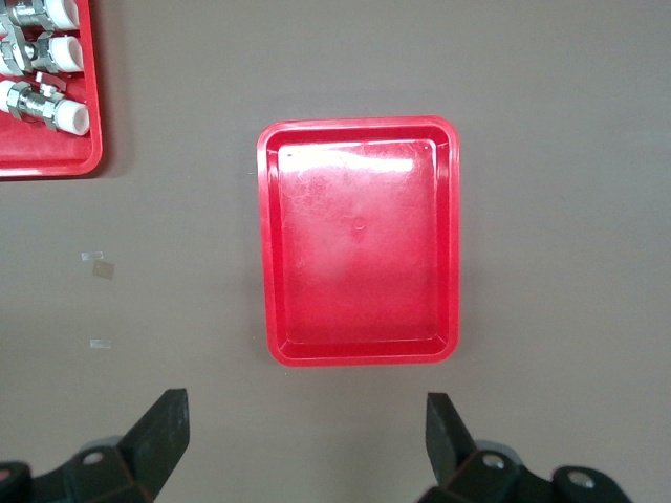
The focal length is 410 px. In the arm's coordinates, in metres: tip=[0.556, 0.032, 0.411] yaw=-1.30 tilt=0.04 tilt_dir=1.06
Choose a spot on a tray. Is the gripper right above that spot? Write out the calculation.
Tray: at (360, 193)
Spot straight below the gripper: (335, 268)
Gap right in the picture ≈ 0.036 m
Gap up in the picture ≈ 0.105 m
Picture right, in the arm's axes = (cos(yaw), sin(yaw)) = (cos(-1.30), sin(-1.30)) = (0.267, -0.964)
Picture up, in the arm's axes = (-sin(yaw), cos(yaw)) = (0.964, 0.267)
Move = gap right × picture right + gap up × picture up = 0.036 × (0.267, -0.964) + 0.105 × (0.964, 0.267) = (0.111, -0.007) m
New position = tip + move = (0.556, 0.032) + (0.111, -0.007) = (0.667, 0.025) m
Distance to move = √(0.111² + (-0.007)²) = 0.111 m
Lined up (within 0.02 m)? 0.111 ≥ 0.02, so no
